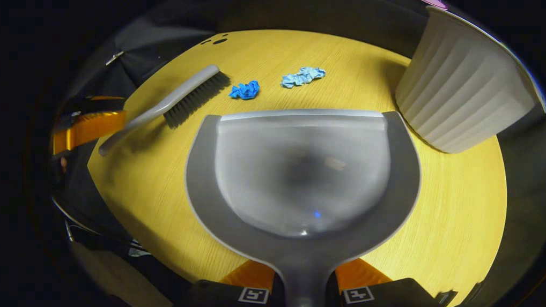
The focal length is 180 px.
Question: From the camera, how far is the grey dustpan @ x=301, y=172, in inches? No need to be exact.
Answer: 6 inches

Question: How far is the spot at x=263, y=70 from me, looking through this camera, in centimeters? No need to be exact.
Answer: 31 centimeters

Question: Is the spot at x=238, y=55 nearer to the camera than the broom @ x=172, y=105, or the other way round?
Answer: the broom @ x=172, y=105

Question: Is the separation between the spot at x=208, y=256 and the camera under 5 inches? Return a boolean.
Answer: false

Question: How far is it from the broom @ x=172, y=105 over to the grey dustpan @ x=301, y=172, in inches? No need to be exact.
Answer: 9 inches

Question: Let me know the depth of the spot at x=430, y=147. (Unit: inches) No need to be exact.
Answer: 7 inches

